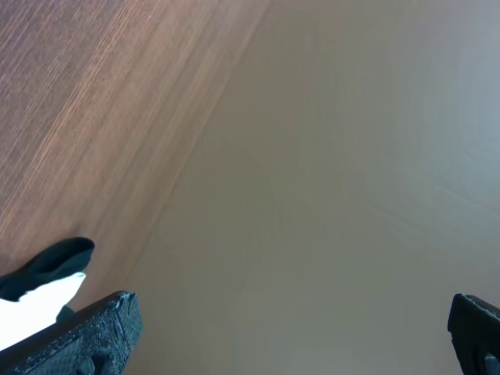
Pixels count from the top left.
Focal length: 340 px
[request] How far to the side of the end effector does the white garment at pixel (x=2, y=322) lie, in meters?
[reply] 0.202 left
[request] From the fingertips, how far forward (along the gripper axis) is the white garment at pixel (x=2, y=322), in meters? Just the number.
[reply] 0.098
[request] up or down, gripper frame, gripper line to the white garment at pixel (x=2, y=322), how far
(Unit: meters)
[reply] 0.110 down
